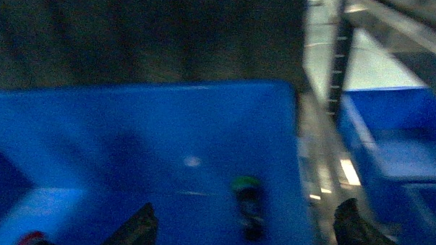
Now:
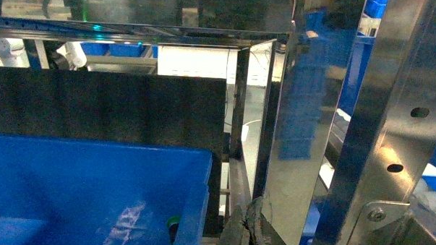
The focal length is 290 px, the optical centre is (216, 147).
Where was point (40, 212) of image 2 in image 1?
[80, 180]
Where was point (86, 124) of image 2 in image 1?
[107, 65]
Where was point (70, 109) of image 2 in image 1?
[81, 45]
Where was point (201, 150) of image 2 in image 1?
[272, 82]
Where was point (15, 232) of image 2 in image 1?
[57, 206]
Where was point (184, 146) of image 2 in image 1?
[247, 79]
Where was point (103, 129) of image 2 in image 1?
[131, 69]
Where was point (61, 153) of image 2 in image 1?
[83, 109]
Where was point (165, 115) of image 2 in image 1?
[215, 34]
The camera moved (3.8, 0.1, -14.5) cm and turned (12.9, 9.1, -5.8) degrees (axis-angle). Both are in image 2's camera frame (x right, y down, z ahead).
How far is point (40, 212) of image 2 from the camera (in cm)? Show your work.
Match in image 1: (80, 180)
Lens distortion: small
Without the rotation = (80, 180) rotated by (-12.9, -9.1, 5.8) degrees = (3, 237)
Shift in x = 3 − 40 = -37 px
Pixels from centre = 3 − 216 = -213 px
Depth = (focal length × move right − pixels from centre × move ahead) / shift = (290 × 3.8 − (-213) × (-14.5)) / (-37) = (1102 − 3088.5) / (-37) = -1986.5 / (-37) = 53.7 cm
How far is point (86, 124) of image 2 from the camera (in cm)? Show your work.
Match in image 1: (107, 65)
Lens distortion: small
Without the rotation = (107, 65) rotated by (-12.9, -9.1, 5.8) degrees = (63, 116)
Shift in x = 63 − 86 = -23 px
Pixels from centre = 63 − 216 = -153 px
Depth = (focal length × move right − pixels from centre × move ahead) / shift = (290 × 3.8 − (-153) × (-14.5)) / (-23) = (1102 − 2218.5) / (-23) = -1116.5 / (-23) = 48.5 cm
